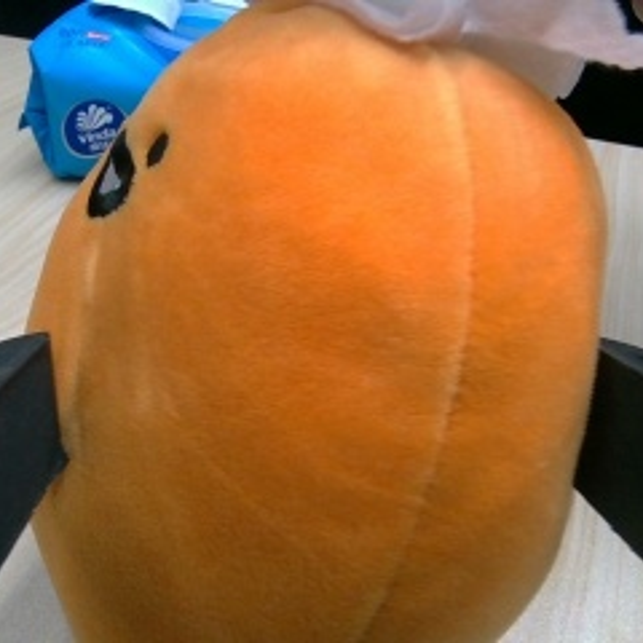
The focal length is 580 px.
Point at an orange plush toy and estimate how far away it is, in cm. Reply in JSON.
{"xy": [320, 293], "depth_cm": 6.3}
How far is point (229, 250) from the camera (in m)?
0.07
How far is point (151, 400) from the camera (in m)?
0.07
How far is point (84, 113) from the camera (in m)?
0.28
